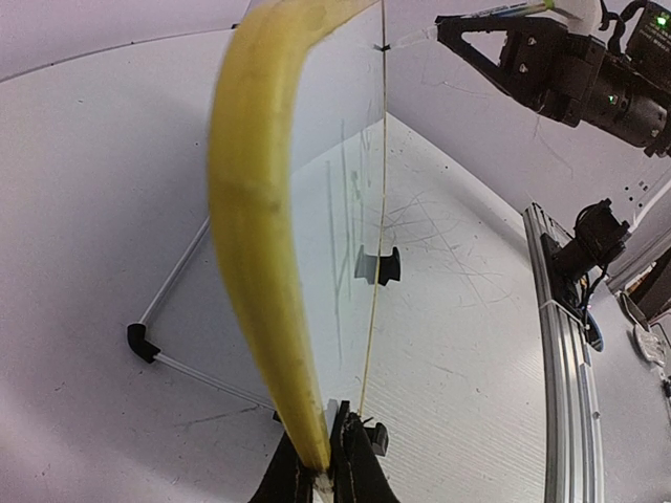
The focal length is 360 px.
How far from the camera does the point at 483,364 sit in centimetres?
31.9

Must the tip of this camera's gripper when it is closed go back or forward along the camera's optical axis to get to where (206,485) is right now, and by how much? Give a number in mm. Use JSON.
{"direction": "forward", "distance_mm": 63}

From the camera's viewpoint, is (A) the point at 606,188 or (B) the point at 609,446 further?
(A) the point at 606,188

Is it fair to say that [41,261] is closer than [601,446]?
Yes

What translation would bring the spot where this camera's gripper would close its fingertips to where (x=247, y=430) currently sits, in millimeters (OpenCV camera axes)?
(-47, 58, 96)

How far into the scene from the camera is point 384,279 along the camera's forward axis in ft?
1.05

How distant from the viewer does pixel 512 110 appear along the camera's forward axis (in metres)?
0.60

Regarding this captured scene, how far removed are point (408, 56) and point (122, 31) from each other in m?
0.52

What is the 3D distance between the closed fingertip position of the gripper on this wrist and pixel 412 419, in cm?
18.2

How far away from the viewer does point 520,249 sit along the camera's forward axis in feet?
1.78

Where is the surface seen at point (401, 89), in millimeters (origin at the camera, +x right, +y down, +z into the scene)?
(148, -309, 655)

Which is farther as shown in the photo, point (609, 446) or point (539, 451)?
point (609, 446)

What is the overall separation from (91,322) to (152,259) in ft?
0.22

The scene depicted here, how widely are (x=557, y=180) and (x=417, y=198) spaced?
0.40 m

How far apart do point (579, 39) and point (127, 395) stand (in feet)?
1.17

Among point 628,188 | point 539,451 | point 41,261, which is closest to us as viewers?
point 41,261

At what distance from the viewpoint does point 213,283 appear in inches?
9.70

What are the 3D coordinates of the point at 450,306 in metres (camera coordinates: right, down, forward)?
(0.129, 0.064, 0.353)

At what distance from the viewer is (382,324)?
0.29 m

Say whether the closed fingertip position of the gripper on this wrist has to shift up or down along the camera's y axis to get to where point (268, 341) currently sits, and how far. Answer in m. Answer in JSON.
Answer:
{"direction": "up", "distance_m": 0.041}

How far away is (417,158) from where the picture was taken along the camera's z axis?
0.57m

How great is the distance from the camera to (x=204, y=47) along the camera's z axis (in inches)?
20.01

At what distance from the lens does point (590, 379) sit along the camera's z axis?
14.37 inches

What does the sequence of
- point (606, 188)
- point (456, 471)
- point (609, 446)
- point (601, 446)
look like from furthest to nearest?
point (606, 188), point (609, 446), point (601, 446), point (456, 471)

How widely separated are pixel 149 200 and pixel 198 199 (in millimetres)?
44

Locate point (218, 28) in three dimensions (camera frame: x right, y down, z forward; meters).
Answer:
(-0.227, -0.454, 0.633)

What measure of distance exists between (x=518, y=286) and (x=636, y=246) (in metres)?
0.50
